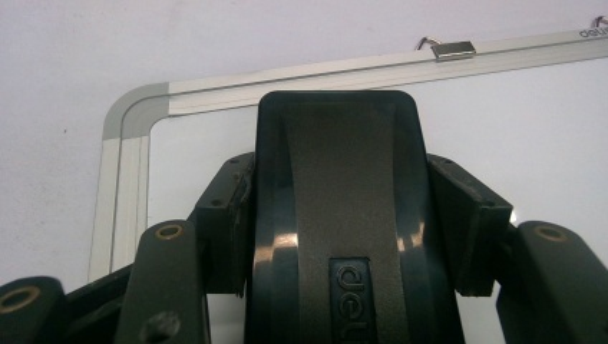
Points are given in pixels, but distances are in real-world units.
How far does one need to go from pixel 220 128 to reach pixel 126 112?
3.9cm

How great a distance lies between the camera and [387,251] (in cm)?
7.3

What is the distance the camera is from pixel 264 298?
0.07 metres

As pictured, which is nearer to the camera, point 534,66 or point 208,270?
point 208,270

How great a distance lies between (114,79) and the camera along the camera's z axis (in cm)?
14.9

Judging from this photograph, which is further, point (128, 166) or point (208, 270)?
point (128, 166)

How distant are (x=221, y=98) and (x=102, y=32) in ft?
0.29

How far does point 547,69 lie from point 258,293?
163mm

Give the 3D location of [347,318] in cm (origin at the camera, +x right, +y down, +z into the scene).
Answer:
(0.9, 3.1, 6.6)

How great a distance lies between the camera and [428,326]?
66 mm

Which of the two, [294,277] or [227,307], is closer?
[294,277]

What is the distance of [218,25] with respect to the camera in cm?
16.6

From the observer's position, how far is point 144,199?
0.370 feet

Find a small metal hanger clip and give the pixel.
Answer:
[452,48]

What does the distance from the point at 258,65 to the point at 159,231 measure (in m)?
0.11

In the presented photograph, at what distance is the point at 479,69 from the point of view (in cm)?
13.9

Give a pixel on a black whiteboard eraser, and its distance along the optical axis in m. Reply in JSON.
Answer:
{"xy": [337, 214], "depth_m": 0.076}

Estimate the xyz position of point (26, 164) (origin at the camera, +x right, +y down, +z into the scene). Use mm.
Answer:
(-115, -3, 128)

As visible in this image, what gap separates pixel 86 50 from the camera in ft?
0.52
